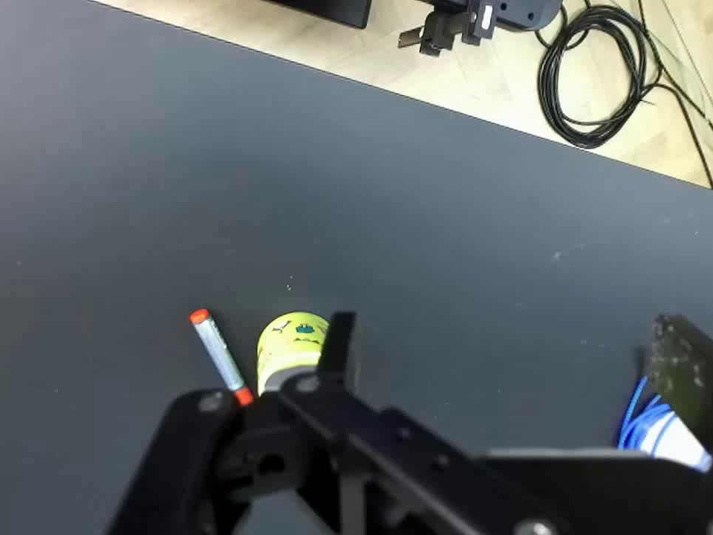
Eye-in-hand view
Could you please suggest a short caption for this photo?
Robot gripper above a dark tabletop

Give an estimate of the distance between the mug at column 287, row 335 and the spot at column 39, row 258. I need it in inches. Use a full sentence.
The real-world distance between the mug at column 287, row 335 and the spot at column 39, row 258 is approximately 9.0 inches.

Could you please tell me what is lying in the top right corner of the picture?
It is a coiled black cable.

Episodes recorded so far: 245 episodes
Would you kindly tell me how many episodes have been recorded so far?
So far, 245 episodes have been recorded.

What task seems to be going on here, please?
Reaching for a yellow cup or the marker beside it

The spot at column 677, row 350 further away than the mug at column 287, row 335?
no

